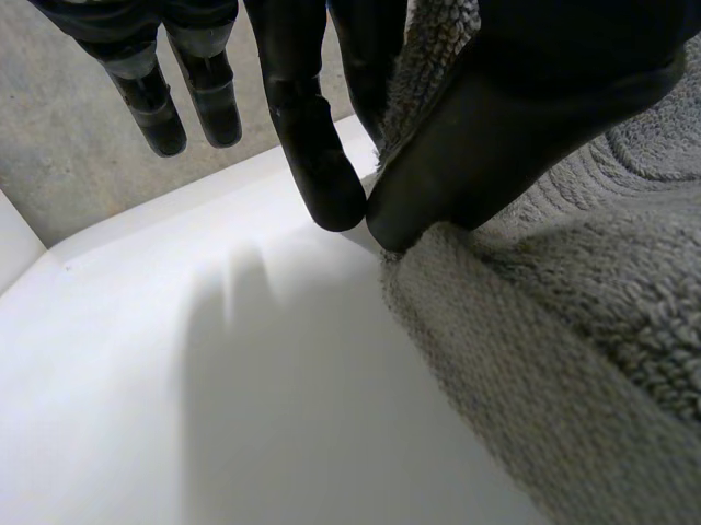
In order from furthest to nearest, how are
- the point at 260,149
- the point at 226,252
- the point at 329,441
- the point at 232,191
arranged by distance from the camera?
the point at 260,149
the point at 232,191
the point at 226,252
the point at 329,441

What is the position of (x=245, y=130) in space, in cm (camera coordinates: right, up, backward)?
(-13.1, 16.8, -53.1)

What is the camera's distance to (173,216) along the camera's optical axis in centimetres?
38.4

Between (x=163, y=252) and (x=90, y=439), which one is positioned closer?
(x=90, y=439)

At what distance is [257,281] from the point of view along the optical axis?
19.6 cm

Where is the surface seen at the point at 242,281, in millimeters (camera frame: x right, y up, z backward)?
(-51, -7, -202)

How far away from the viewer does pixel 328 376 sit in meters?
0.123

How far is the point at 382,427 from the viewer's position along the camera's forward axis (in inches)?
4.00

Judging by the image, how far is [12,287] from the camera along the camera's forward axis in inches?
15.43

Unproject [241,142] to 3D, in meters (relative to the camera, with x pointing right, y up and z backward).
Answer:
(-0.137, 0.154, -0.535)

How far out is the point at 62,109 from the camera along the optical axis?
1.532 ft

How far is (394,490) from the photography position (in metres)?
0.087

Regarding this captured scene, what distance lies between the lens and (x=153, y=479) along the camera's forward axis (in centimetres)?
11.0

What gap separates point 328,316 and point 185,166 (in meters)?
0.442

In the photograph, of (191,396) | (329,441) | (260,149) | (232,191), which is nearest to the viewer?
(329,441)

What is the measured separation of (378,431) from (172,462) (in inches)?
2.25

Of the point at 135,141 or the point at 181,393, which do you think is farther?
the point at 135,141

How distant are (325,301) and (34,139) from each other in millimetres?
484

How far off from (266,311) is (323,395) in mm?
61

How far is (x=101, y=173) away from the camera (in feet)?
1.636

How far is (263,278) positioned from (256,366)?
0.066 meters

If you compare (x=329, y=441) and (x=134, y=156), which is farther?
(x=134, y=156)

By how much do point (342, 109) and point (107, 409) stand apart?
488 mm
